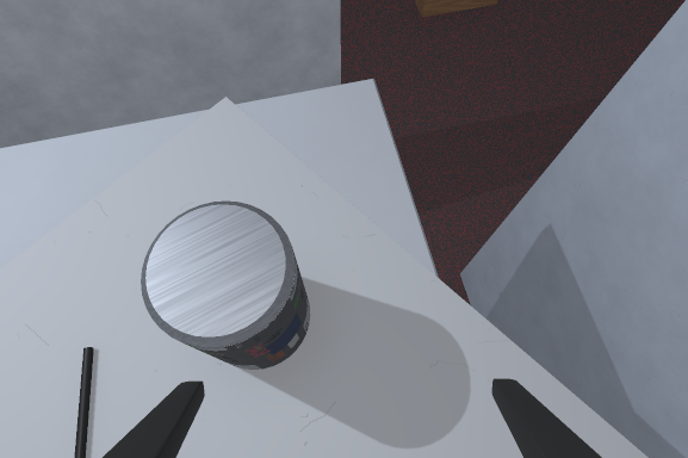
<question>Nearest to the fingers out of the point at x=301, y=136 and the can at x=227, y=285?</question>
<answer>The can at x=227, y=285.</answer>
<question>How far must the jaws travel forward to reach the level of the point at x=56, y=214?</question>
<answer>Around 0.224m.</answer>
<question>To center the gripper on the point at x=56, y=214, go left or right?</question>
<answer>Left.</answer>
